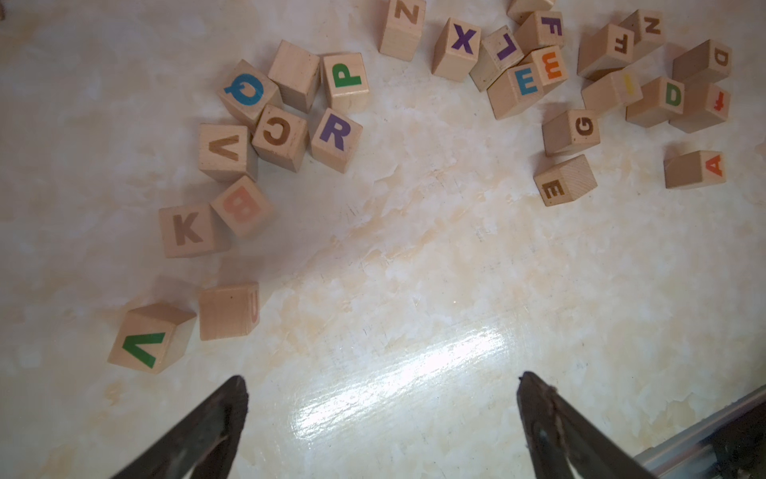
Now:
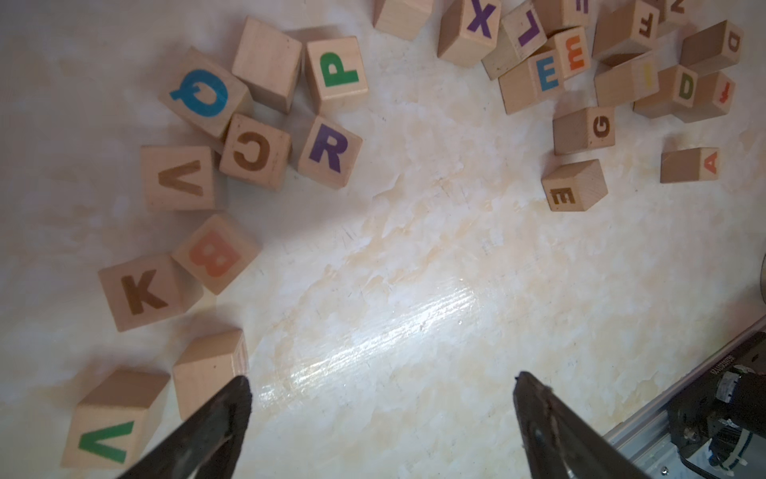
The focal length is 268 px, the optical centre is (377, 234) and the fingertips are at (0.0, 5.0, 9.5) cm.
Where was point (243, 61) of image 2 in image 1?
[276, 69]
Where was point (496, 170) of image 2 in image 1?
[488, 166]
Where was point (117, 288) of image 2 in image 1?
[169, 223]
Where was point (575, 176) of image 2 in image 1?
[561, 168]
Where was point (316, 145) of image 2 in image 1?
[325, 129]
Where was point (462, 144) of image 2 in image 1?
[455, 142]
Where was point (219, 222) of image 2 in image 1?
[247, 182]
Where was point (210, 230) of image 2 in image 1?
[240, 186]
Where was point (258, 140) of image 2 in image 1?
[282, 123]
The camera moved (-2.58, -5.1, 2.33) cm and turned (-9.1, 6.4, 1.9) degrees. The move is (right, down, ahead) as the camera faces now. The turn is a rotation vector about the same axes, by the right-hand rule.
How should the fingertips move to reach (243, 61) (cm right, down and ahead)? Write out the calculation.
In image 1: (276, 69)
Lens distortion: small, but non-square pixels can throw off triangulation
Depth: about 13.7 cm
Right of the camera: about -6.9 cm
Down from the camera: about -8.3 cm
Offset = (right, down, depth) - fingertips = (-6.9, -8.3, 13.7) - (0.0, 5.0, 9.5) = (-6.9, -13.3, 4.2) cm
Would the fingertips close on that exact spot? no
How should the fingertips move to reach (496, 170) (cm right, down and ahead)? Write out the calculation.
In image 1: (488, 166)
Lens distortion: small
With the camera's turn undone = (488, 166) rotated by (9.1, -6.4, -1.9) degrees = (456, 119)
Disparity in y = 119 - 170 = -51 px
Pixels from centre = 119 - 234 = -115 px
Depth = (focal length * move down - pixels from centre * move ahead) / disparity = (268 * (-5.1) - (-115) * 2.33) / (-51) = (-1366.8 - (-267.95)) / (-51) = -1098.85 / (-51) = 21.5 cm
Right of the camera: about 9.6 cm
Down from the camera: about -4.8 cm
Offset = (right, down, depth) - fingertips = (9.6, -4.8, 21.5) - (0.0, 5.0, 9.5) = (9.6, -9.8, 12.0) cm
Would the fingertips close on that exact spot? no
